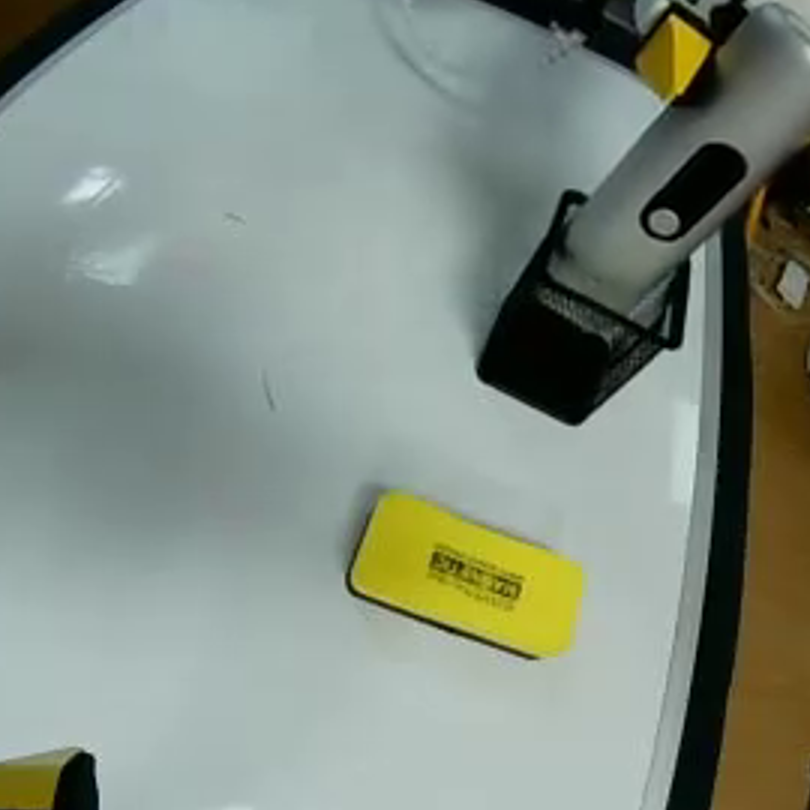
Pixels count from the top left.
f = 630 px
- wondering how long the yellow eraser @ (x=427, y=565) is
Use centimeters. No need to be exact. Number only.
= 11
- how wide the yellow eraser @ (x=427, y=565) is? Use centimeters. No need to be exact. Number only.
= 5
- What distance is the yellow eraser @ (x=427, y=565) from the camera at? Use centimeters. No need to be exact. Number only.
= 29
